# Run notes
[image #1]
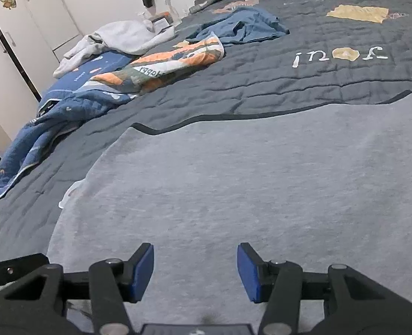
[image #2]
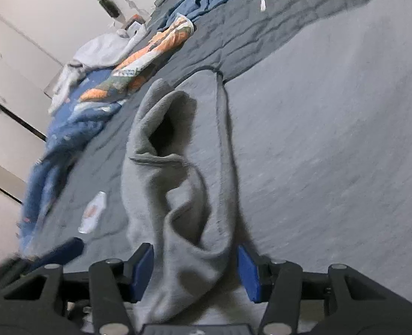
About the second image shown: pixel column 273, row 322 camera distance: 59 mm
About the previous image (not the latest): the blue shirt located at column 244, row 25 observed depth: 733 mm
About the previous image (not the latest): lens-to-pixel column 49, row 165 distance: 539 mm
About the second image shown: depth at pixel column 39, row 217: 581 mm
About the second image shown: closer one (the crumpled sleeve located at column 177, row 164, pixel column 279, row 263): Pixel column 279, row 263
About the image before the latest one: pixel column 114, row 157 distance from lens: 394 mm
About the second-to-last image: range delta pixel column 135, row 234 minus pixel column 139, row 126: -192 mm
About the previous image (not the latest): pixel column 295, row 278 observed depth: 81 mm
